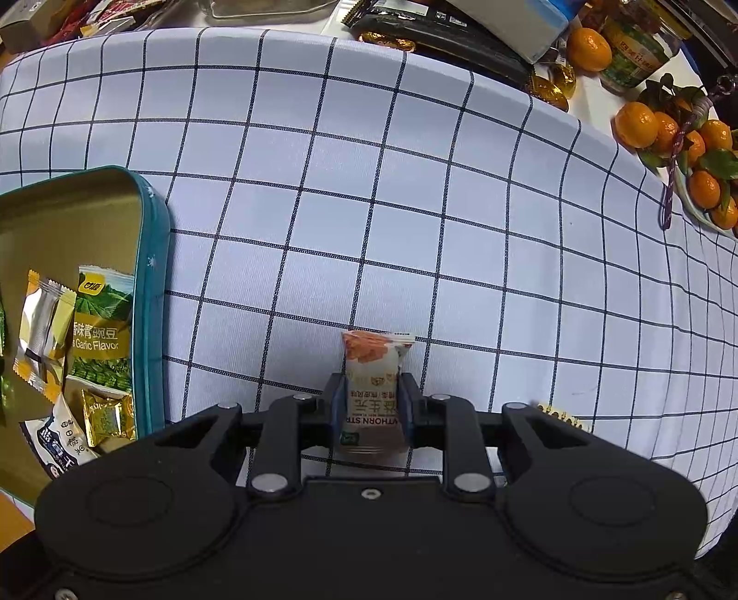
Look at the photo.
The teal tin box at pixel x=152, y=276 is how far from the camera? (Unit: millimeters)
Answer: Somewhere near 141 millimeters.
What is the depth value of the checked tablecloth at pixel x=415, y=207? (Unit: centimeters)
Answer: Around 18.3 centimeters.
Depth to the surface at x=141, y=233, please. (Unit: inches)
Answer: 5.1 inches.
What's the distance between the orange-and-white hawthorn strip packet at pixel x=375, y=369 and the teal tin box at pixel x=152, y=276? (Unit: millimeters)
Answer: Best guess: 114 millimeters.
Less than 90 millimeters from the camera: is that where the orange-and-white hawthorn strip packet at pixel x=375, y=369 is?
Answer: no
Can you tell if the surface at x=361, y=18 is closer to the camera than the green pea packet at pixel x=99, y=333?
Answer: no
